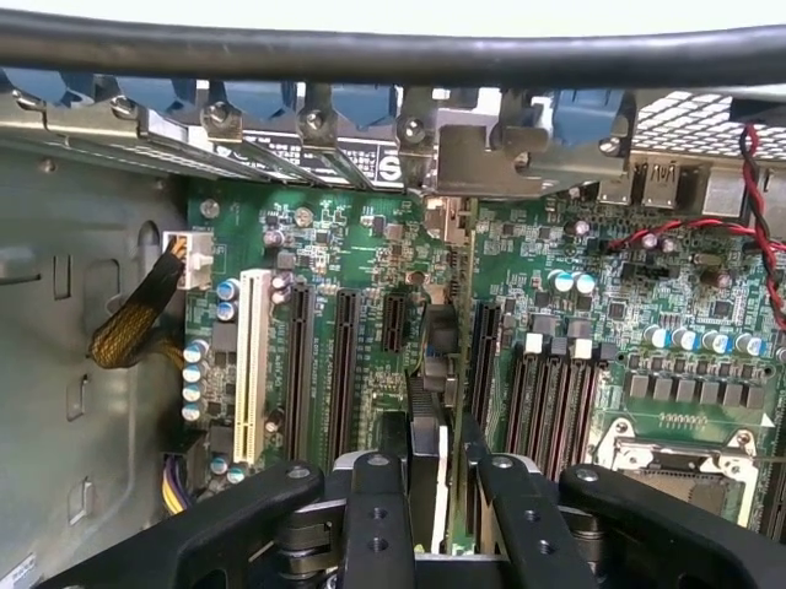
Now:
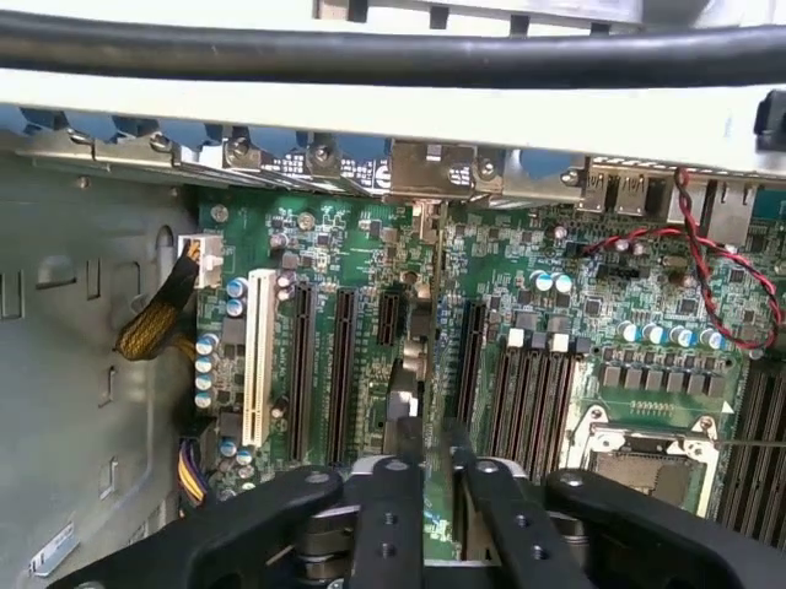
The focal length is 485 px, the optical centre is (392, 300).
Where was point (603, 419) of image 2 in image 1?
[629, 433]
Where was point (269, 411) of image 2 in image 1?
[263, 425]
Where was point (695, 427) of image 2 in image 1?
[732, 442]
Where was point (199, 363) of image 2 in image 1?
[187, 372]
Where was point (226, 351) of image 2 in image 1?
[217, 359]
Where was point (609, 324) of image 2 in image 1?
[635, 329]
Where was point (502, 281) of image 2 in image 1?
[518, 282]
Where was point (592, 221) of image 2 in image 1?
[616, 216]
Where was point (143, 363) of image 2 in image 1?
[122, 372]
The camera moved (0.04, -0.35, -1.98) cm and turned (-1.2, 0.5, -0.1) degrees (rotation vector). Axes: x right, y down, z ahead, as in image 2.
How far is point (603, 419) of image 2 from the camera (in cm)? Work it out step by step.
Match in image 1: (629, 433)
Lens distortion: small
With the camera's turn undone = (629, 433) rotated by (1.2, -0.5, 0.1) degrees = (622, 422)
Disparity in x = 622 - 603 = 19 px
Pixels from centre = 622 - 392 = 230 px
Depth = (focal length × move right - pixels from centre × move ahead) / disparity = (485 × 0.04 - 230 × (-1.98)) / 19 = (19.4 - (-455.4)) / 19 = 474.8 / 19 = 25.0 cm
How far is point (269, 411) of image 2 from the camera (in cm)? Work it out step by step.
Match in image 1: (263, 425)
Lens distortion: small
With the camera's turn undone = (263, 425) rotated by (1.2, -0.5, 0.1) degrees = (259, 414)
Disparity in x = 259 - 269 = -10 px
Pixels from centre = 259 - 392 = -133 px
Depth = (focal length × move right - pixels from centre × move ahead) / disparity = (485 × 0.04 - (-133) × (-1.98)) / (-10) = (19.4 - 263.34) / (-10) = -243.94 / (-10) = 24.4 cm
